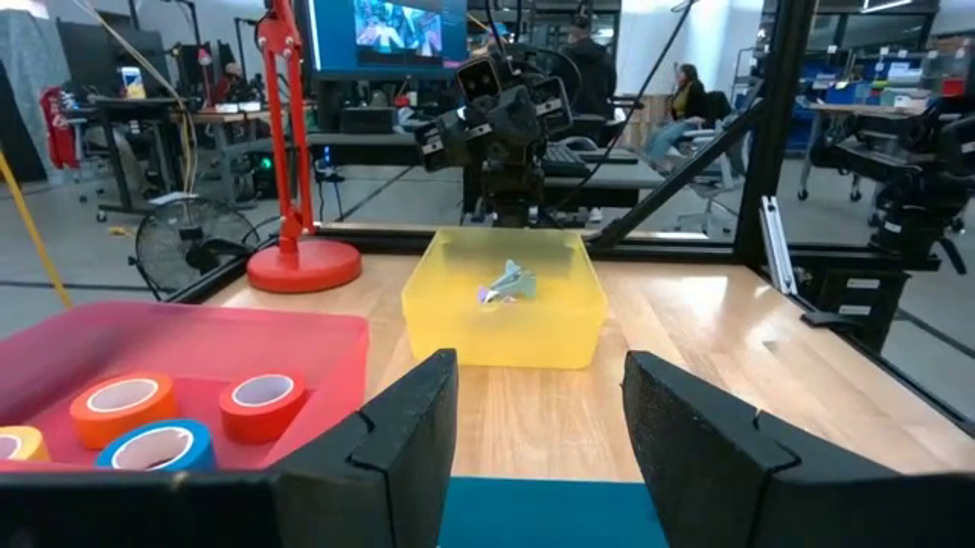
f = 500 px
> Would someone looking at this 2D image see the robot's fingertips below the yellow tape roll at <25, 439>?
No.
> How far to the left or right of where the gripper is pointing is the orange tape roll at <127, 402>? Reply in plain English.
From here, 28.1 centimeters left.
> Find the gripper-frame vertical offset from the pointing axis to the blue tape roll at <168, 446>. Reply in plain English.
It's 15.7 centimeters down.
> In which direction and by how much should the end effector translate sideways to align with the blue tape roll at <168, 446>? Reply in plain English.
22.2 centimeters left, roughly.
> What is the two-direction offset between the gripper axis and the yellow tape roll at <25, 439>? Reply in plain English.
I'd say 30.7 centimeters left and 14.7 centimeters down.
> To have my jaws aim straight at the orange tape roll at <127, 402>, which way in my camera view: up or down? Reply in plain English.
Move down in the image.
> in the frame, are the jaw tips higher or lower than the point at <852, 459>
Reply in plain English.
The jaw tips are higher in the frame.
